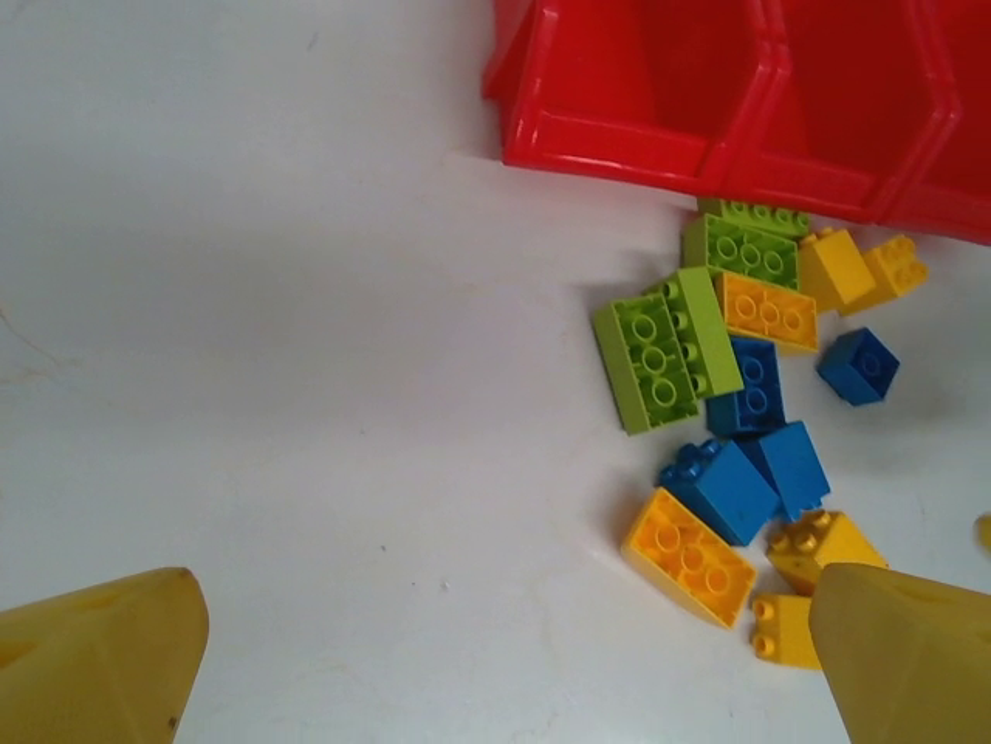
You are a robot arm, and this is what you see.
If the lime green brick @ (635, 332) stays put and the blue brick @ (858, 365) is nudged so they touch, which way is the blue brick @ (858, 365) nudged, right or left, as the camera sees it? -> Left.
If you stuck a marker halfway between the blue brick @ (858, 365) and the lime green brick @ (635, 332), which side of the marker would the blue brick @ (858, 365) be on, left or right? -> Right.
